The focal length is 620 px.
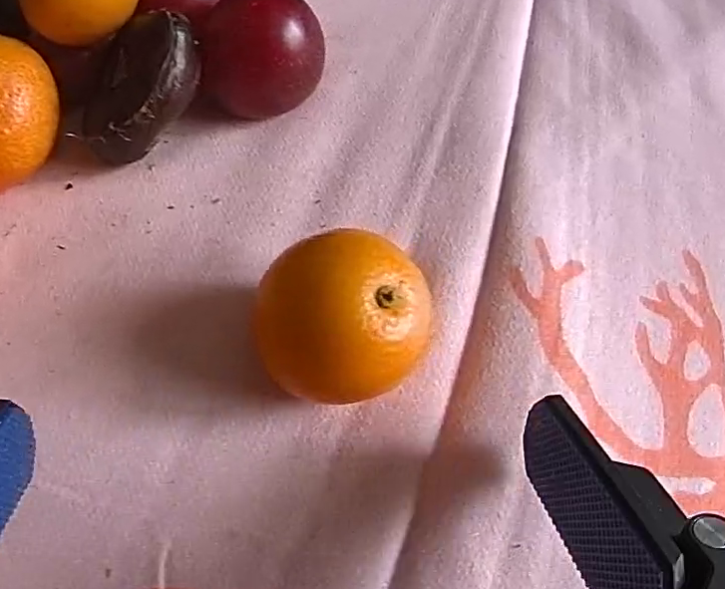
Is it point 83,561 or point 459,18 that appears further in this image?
point 459,18

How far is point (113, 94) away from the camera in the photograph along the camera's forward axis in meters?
0.15

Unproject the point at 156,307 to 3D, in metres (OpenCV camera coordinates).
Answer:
(-0.049, 0.004, 0.142)

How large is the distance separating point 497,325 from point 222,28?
0.11 meters

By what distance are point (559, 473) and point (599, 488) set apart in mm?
16

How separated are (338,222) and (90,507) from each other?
92 mm

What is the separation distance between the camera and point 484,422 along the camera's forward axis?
0.13 metres

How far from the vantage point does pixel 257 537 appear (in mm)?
116

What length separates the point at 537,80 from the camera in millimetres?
193

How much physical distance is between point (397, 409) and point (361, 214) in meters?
0.05

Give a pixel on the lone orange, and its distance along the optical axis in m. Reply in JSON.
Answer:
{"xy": [343, 316], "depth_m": 0.111}

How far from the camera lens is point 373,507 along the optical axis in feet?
0.40

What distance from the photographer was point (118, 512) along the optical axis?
0.377ft

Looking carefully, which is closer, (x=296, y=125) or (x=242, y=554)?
(x=242, y=554)

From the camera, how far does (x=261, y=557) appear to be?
0.374 feet

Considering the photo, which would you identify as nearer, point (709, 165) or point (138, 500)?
point (138, 500)

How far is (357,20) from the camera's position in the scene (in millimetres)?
205

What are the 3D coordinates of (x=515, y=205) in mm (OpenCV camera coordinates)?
(42, -24, 164)
